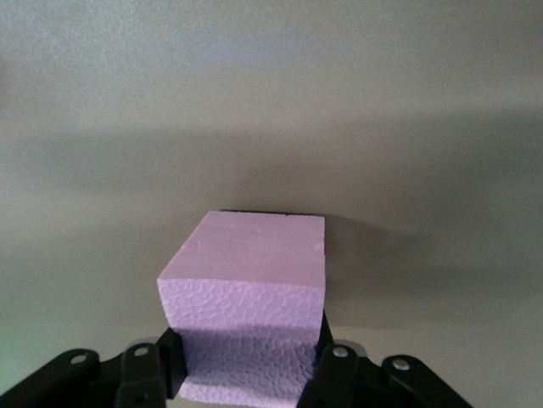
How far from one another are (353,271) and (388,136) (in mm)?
75

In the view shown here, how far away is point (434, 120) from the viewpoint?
15.0 cm

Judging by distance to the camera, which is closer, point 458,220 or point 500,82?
point 500,82

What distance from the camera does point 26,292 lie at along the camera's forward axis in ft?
0.689

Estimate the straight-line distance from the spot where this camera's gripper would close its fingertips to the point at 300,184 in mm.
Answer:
78

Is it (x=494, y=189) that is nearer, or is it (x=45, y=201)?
(x=494, y=189)

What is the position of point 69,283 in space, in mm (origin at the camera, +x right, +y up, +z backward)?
(-128, -47, -204)

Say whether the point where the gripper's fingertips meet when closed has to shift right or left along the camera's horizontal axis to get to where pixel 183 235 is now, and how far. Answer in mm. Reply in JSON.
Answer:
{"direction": "left", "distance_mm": 40}

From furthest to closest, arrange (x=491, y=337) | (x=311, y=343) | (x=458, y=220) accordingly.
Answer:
(x=491, y=337), (x=458, y=220), (x=311, y=343)

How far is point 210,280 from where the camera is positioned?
0.115 metres

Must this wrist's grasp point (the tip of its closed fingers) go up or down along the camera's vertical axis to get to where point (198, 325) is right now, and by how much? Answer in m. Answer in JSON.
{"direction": "up", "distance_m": 0.018}

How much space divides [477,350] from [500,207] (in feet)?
0.303

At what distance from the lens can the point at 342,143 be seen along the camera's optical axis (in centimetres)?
15.7

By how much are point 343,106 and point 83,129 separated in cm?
12.9

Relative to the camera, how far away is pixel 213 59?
148mm

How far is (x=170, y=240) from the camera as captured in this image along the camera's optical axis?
0.609 feet

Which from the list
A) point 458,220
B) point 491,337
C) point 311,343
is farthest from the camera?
point 491,337

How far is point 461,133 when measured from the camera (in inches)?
5.94

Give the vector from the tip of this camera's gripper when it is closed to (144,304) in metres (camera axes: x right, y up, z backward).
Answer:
(-0.071, 0.002, -0.041)

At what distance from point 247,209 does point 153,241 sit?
0.059 meters

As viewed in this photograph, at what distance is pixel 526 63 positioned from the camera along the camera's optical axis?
138 millimetres

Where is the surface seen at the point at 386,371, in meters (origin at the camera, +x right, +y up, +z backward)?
(0.038, -0.055, -0.109)

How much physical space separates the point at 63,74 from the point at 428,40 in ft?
0.549

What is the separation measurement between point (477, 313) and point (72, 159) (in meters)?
0.238

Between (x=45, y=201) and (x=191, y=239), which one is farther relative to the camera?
(x=45, y=201)

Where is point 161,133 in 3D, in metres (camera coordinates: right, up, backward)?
(-0.056, 0.037, -0.163)

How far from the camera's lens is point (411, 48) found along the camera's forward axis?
0.140m
